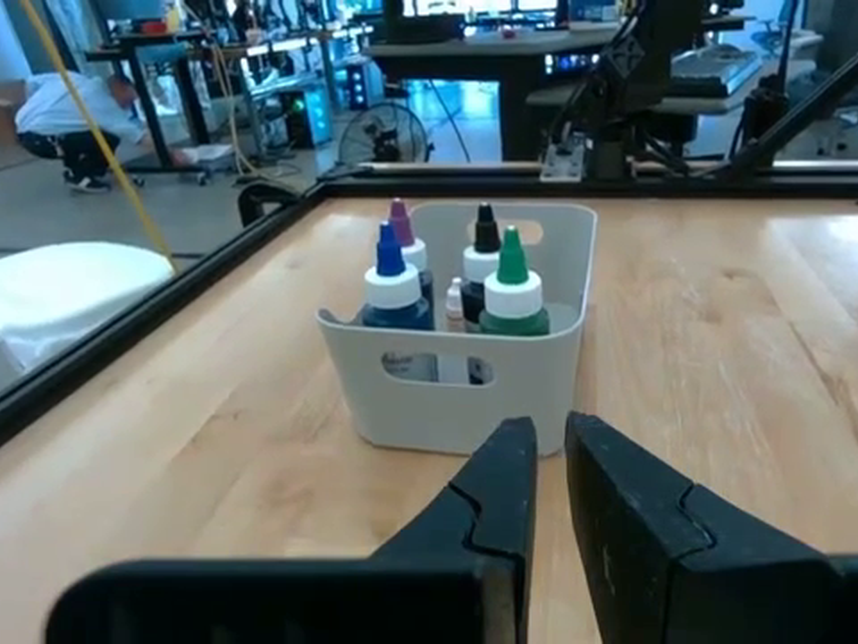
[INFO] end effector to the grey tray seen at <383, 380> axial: 0.167 metres
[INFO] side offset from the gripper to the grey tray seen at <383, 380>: left: 0.065 metres
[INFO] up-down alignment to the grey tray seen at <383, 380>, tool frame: down: 0.068 metres
